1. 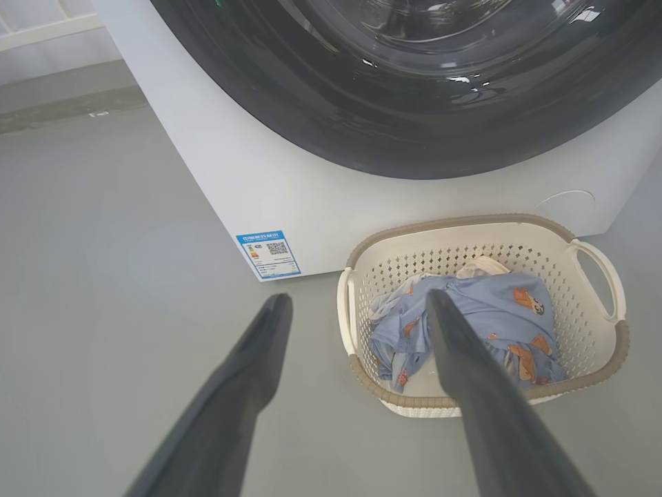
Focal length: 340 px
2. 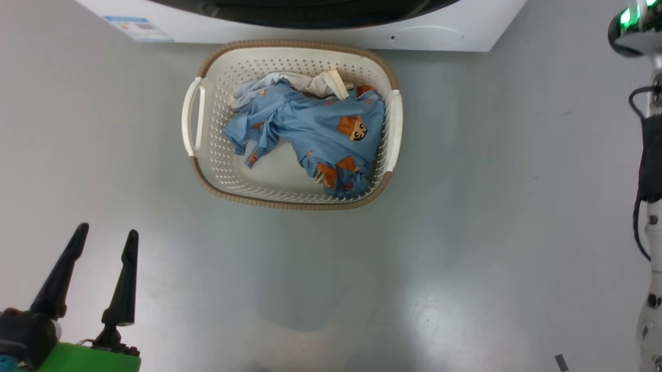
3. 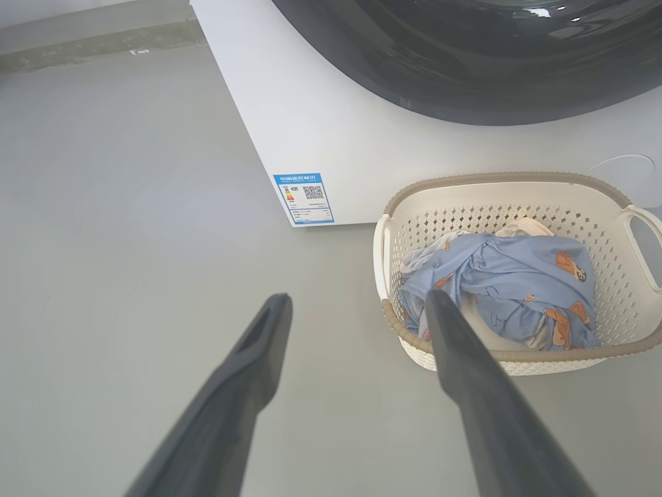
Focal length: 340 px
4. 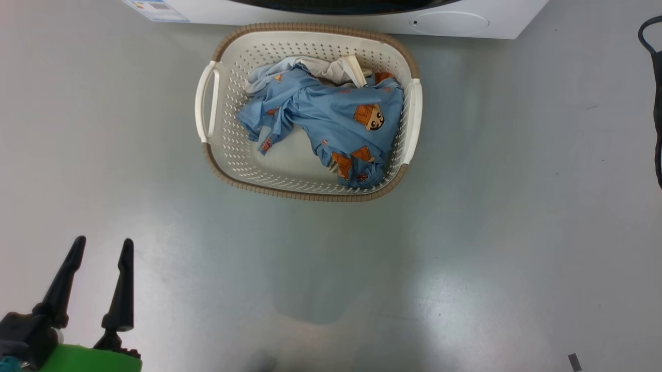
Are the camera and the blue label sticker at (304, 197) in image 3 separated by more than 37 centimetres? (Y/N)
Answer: Y.
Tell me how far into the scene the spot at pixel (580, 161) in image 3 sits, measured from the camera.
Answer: 39.1 centimetres.
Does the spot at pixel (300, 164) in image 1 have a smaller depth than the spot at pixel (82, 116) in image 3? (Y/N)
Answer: Y.
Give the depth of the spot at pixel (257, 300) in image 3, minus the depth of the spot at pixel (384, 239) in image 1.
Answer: 8.2 centimetres.
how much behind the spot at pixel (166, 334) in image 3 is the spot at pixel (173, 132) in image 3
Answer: 27.3 centimetres.
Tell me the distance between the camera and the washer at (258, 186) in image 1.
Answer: 40.7 centimetres.
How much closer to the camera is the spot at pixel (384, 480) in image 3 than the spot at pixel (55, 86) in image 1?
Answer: 65.1 centimetres.
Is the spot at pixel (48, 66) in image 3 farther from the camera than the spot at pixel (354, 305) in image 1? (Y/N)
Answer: Y.
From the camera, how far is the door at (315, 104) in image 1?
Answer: 30.4 centimetres.
